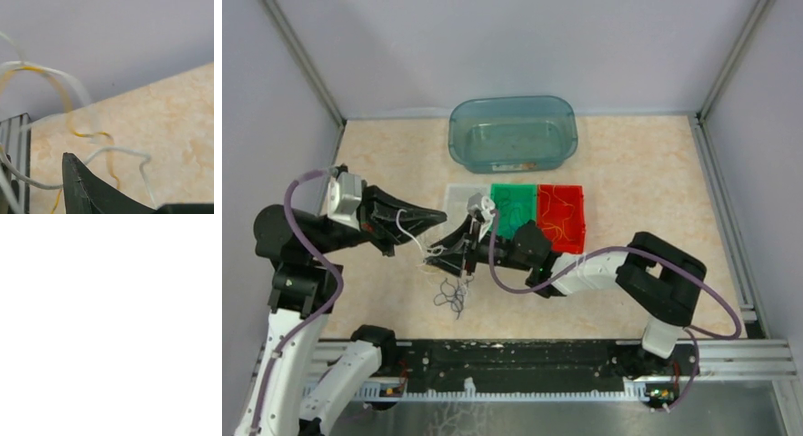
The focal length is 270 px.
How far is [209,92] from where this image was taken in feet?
1.723

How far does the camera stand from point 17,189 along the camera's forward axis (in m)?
0.433

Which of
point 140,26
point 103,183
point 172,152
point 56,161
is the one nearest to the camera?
point 103,183

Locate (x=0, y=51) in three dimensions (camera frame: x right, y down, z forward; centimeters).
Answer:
(-21.8, -11.6, 53.4)

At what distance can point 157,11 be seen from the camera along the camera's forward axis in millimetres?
567

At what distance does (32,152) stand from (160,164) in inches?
9.33

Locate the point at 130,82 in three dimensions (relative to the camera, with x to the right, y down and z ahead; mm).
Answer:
(48, -53, 635)

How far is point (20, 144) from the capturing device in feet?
1.760

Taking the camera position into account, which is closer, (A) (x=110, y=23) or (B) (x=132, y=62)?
(A) (x=110, y=23)

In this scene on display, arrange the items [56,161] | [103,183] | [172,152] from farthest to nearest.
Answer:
[56,161]
[172,152]
[103,183]

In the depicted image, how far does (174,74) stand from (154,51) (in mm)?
78

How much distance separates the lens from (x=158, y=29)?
0.587 meters

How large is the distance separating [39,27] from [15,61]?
8.9 cm

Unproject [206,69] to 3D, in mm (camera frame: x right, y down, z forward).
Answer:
(187, -71, 586)

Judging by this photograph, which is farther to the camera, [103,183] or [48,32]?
[48,32]

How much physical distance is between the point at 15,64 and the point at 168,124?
1.064ft

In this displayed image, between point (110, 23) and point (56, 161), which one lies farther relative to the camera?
point (110, 23)

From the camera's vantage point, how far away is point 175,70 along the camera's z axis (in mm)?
641

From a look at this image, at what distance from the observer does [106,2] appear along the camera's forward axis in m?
0.535

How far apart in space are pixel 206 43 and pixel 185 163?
31.2 cm

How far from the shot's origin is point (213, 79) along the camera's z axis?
21.83 inches

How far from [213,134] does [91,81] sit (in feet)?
0.897

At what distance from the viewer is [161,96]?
0.553m
